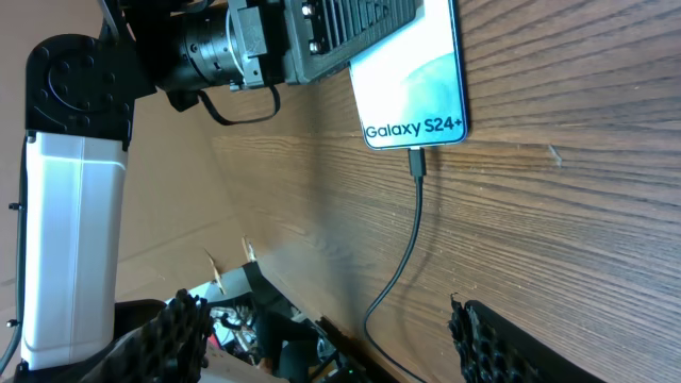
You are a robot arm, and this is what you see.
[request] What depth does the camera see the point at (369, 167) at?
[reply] around 345 millimetres
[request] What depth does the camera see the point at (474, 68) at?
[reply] around 211 millimetres
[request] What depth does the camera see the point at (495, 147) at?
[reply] around 219 millimetres
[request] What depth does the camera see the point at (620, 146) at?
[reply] around 164 millimetres
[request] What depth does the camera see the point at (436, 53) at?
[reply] around 217 millimetres
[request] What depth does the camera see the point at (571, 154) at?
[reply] around 183 millimetres
